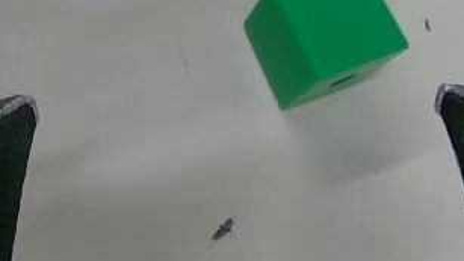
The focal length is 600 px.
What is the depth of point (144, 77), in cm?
16.2
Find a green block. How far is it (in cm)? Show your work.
Location: (321, 29)
Edges: (259, 59), (384, 0)
Apparent size = √((384 - 259)² + (59 - 0)²) = 138 px
True size ≈ 3.6 cm
Depth = focal length · true size / apparent size = 600 · 3.6 / 138 = 15.7 cm
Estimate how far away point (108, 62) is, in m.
0.161
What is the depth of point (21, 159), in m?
0.097
